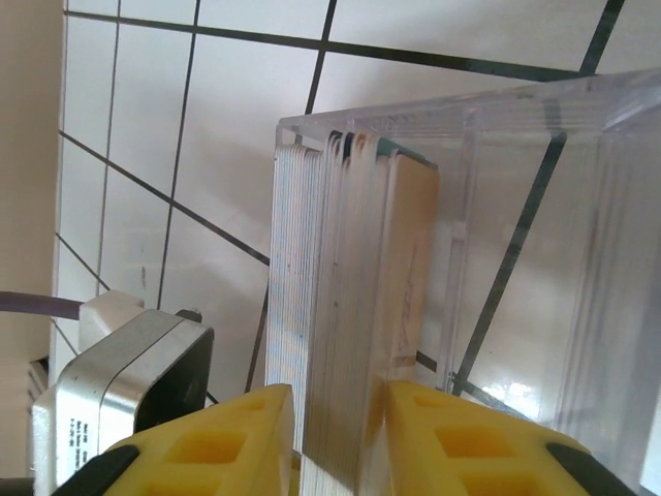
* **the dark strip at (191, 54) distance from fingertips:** 22 centimeters
